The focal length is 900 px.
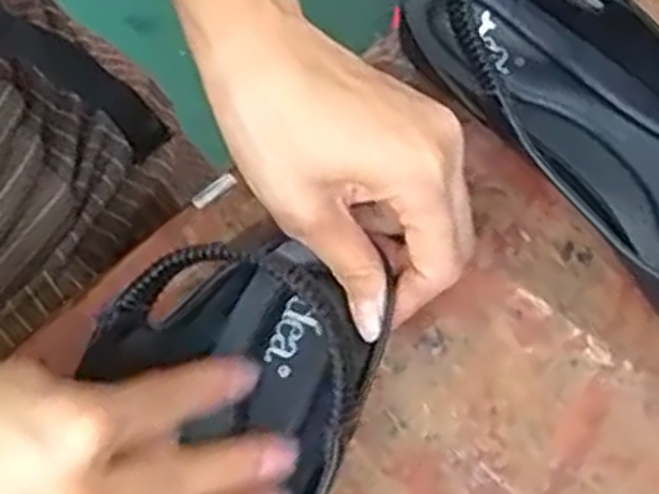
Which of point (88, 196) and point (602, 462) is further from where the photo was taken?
point (88, 196)

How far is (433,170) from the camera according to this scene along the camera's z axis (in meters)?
0.30

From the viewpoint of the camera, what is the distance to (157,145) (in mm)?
466

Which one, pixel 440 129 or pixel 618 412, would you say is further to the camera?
pixel 618 412

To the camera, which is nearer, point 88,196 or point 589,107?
point 589,107

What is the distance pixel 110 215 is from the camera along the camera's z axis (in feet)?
1.47

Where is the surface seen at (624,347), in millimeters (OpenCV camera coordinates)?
(118, 40, 356)

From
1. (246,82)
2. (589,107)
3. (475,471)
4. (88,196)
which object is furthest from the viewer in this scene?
(88,196)

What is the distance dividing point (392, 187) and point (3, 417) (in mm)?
141

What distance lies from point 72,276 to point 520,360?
8.38 inches

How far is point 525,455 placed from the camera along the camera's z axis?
0.34 metres

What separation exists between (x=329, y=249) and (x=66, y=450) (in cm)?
11.7

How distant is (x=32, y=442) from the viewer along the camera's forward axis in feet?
0.86

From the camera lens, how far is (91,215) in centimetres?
43.2

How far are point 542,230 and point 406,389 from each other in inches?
3.46

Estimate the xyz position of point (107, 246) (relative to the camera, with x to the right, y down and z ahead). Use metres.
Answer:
(-0.108, -0.001, 0.446)

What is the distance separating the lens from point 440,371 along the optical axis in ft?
1.16

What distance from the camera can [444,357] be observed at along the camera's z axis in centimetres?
35.6

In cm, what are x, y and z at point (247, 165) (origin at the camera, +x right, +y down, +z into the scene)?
(-2.9, -2.9, 32.0)

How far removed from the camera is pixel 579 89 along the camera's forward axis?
0.38 m

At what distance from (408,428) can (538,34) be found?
6.97 inches

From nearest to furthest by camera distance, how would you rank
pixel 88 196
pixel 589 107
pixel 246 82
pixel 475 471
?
pixel 246 82, pixel 475 471, pixel 589 107, pixel 88 196

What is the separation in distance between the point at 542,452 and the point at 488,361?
40mm
